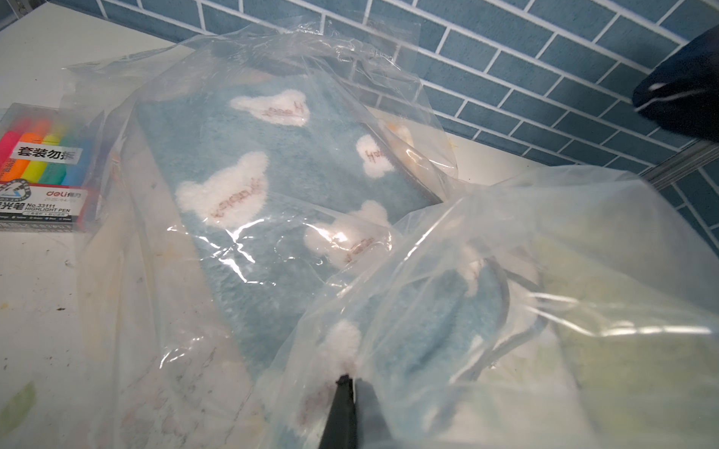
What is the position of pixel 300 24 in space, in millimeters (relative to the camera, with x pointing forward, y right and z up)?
(384, -87, 274)

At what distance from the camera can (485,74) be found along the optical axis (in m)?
0.43

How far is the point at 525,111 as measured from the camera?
1.572 ft

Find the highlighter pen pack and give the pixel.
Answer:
(41, 165)

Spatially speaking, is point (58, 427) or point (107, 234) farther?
point (107, 234)

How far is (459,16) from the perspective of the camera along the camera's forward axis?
37.5 centimetres

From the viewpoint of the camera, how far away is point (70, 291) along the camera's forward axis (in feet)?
0.66

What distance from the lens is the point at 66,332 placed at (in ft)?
0.62

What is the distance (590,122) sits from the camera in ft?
1.61

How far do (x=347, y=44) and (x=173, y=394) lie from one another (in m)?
0.45

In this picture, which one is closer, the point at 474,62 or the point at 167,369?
the point at 167,369

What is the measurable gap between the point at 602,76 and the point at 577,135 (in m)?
0.11

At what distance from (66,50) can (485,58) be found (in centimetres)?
59.0

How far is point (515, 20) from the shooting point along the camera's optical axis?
0.38m

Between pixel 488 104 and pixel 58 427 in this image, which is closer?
pixel 58 427

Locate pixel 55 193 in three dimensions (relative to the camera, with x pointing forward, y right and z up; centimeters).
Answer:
(22.4, -27.5, 2.7)

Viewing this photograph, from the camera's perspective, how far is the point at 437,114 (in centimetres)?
48.6

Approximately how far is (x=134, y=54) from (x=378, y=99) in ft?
1.18
